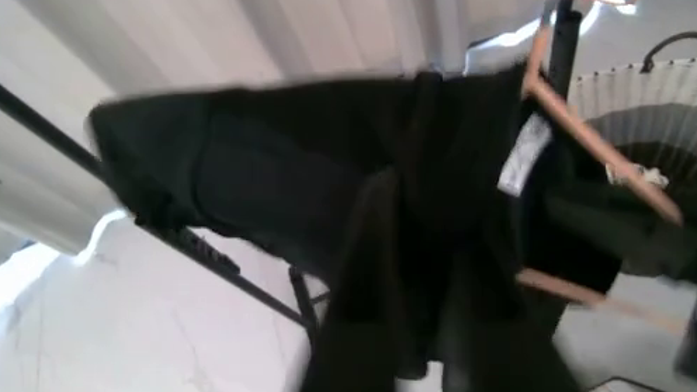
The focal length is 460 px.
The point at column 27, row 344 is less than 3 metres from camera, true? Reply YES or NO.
YES

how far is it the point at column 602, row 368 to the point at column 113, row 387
~1.38 metres

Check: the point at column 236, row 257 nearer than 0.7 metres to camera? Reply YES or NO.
NO

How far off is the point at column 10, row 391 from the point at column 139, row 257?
~0.55 metres

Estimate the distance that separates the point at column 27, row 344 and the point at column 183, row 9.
~1.23 metres

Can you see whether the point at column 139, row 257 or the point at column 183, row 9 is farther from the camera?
the point at column 139, row 257

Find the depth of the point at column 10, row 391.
~1.50 metres

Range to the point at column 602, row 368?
~1.07 metres

